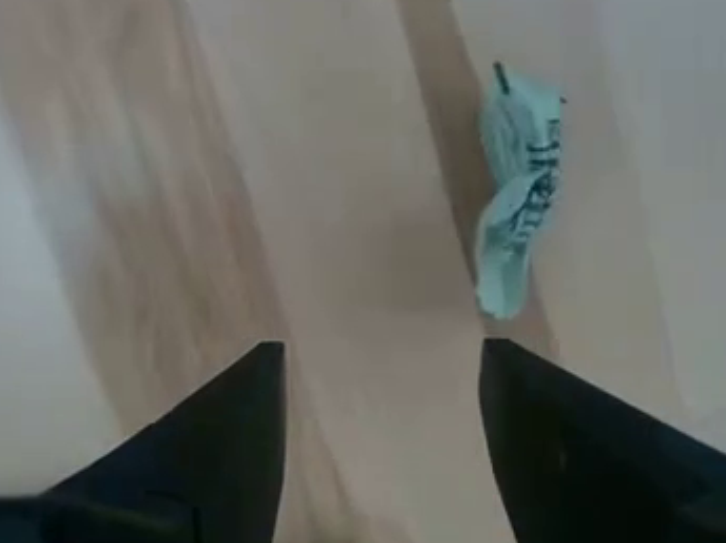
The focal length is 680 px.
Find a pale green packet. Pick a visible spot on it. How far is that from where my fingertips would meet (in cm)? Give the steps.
Where the fingertips would meet: at (392, 373), depth ≈ 11.0 cm
Pale green packet: at (522, 108), depth ≈ 14.9 cm
Forward = object depth − fingertip depth = 14.9 − 11.0 = 3.9 cm
Right of the fingertips ≈ 3.2 cm
Down from the fingertips ≈ -5.1 cm
Straight-line distance = √(forward² + right² + down²) = √(3.9² + 3.2² + (-5.1)²) = 7.2 cm
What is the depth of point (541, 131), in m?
0.147
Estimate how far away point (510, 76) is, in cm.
15.1
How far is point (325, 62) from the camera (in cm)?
15.0
